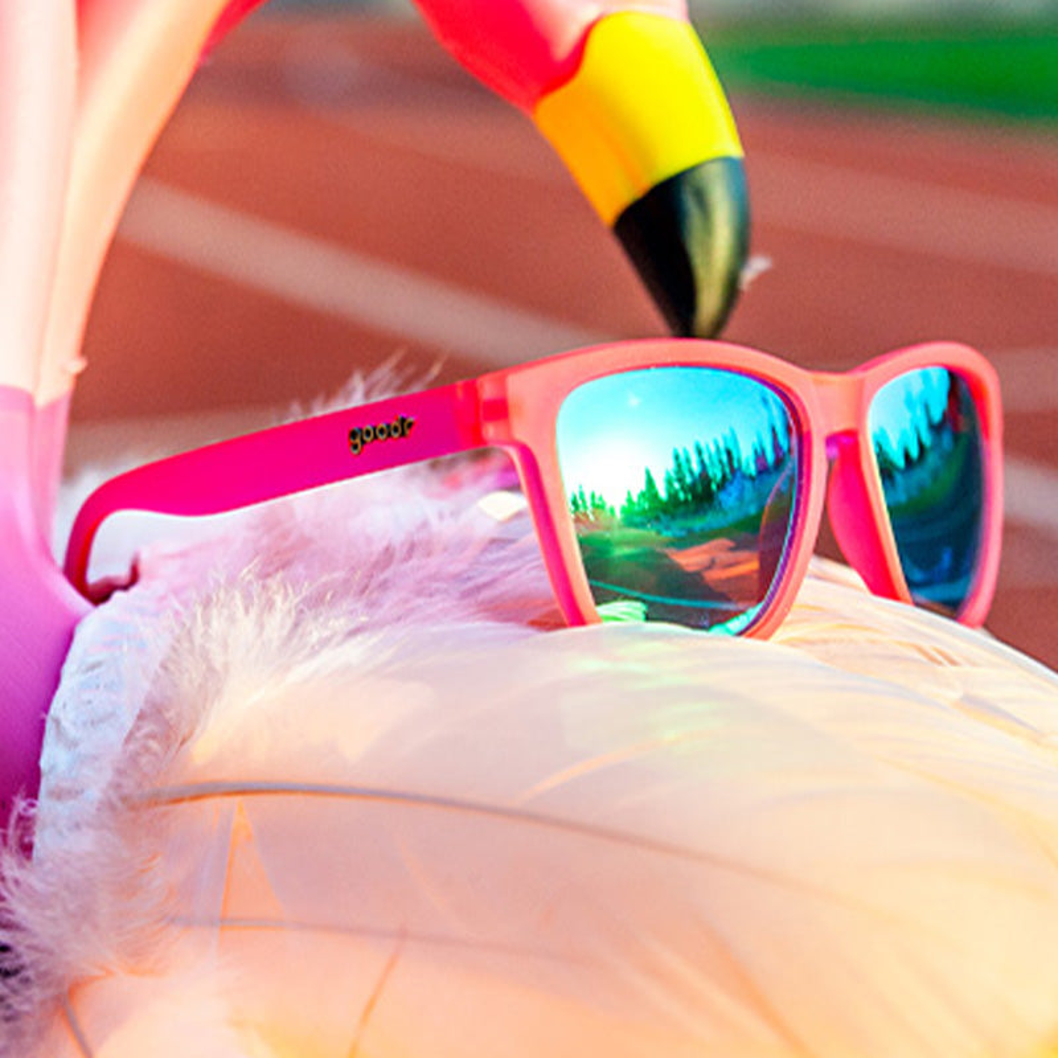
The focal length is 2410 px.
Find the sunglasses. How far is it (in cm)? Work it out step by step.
Pixel: (668, 478)
Endpoints: (106, 484), (999, 478)
Apparent size = √((999 − 106)² + (484 − 478)²) = 893 px
Physical size ≈ 15.0 cm
Distance from the camera = focal length × physical size ÷ apparent size = 2410 × 15.0 ÷ 893 = 40.5 cm
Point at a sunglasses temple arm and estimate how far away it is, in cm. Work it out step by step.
Pixel: (283, 460)
Endpoints: (73, 528), (478, 405)
Apparent size = √((478 − 73)² + (528 − 405)²) = 423 px
Physical size ≈ 7.0 cm
Distance from the camera = focal length × physical size ÷ apparent size = 2410 × 7.0 ÷ 423 = 39.9 cm
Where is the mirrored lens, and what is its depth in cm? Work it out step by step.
Pixel: (679, 493)
Endpoints: (652, 369), (708, 628)
Apparent size = √((708 − 652)² + (628 − 369)²) = 265 px
Physical size ≈ 4.4 cm
Distance from the camera = focal length × physical size ÷ apparent size = 2410 × 4.4 ÷ 265 = 40.0 cm
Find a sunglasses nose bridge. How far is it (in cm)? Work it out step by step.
Pixel: (837, 407)
Endpoints: (836, 456), (837, 374)
Apparent size = √((837 − 836)² + (456 − 374)²) = 82 px
Physical size ≈ 1.5 cm
Distance from the camera = focal length × physical size ÷ apparent size = 2410 × 1.5 ÷ 82 = 44.1 cm
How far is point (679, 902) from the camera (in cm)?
34.6
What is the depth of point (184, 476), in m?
0.419
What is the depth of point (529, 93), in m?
0.507
